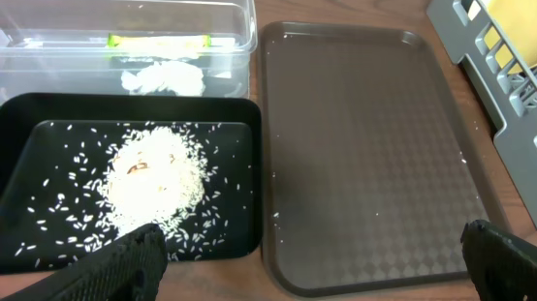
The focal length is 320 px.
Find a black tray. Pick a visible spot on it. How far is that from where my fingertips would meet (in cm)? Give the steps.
Where the fingertips would meet: at (309, 238), depth: about 9.5 cm
Black tray: at (378, 186), depth: about 39.6 cm
Ahead = object depth - fingertip depth = 39.6 - 9.5 = 30.1 cm
Right of the fingertips: about 8.3 cm
Down from the fingertips: about 4.0 cm
Total distance = sqrt(ahead^2 + right^2 + down^2) = sqrt(30.1^2 + 8.3^2 + 4.0^2) = 31.5 cm
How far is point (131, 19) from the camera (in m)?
0.428
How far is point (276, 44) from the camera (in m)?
0.502
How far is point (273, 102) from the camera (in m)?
0.438
